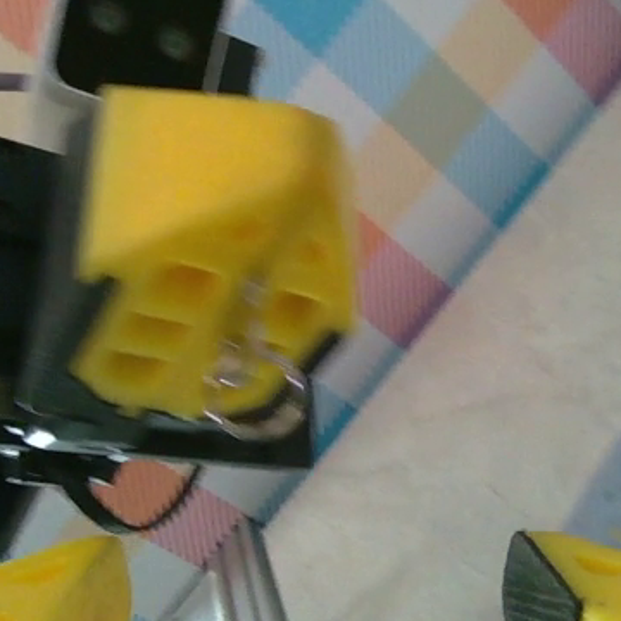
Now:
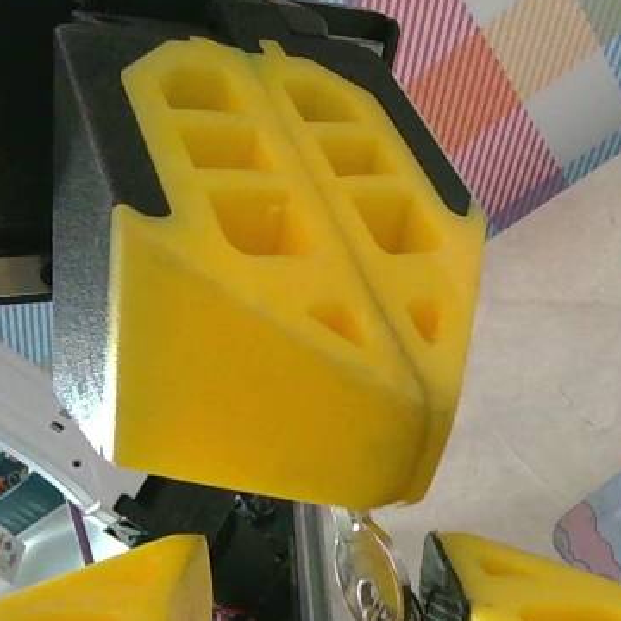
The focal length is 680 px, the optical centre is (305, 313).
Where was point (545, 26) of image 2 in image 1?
[386, 167]
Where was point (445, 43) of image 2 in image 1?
hidden
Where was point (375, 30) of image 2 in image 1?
moved
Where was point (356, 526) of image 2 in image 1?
moved
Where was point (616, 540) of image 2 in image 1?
out of view
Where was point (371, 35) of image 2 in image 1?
moved
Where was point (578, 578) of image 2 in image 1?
on the gripper
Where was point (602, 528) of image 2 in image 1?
out of view
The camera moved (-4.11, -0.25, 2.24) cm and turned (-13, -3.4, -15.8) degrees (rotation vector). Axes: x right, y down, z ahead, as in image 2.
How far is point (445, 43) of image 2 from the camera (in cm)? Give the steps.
Match in image 1: hidden, so can't triangulate
Estimated depth ≈ 63.9 cm
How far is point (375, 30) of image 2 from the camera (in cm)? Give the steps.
Match in image 1: it moved, so can't triangulate
Estimated depth ≈ 14.1 cm
